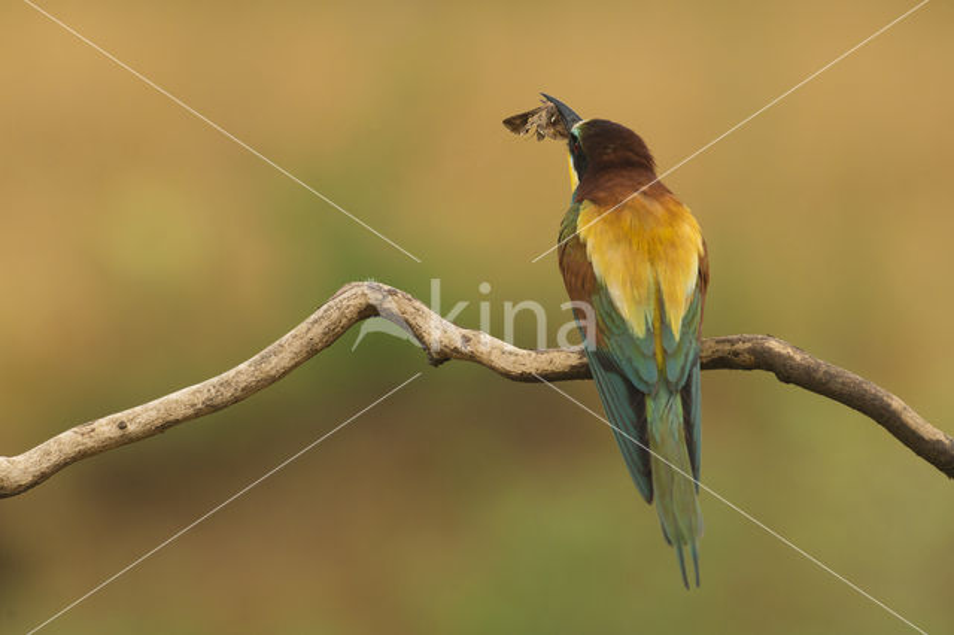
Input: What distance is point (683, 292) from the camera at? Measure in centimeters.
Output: about 70.7 centimeters
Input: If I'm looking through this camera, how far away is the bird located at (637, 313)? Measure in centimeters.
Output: about 70.1 centimeters
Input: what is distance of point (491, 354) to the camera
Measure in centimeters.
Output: about 68.6 centimeters
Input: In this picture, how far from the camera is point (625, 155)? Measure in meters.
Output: about 0.771 meters
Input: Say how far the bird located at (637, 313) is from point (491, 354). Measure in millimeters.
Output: about 76 millimeters
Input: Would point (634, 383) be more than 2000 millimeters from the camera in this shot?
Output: no
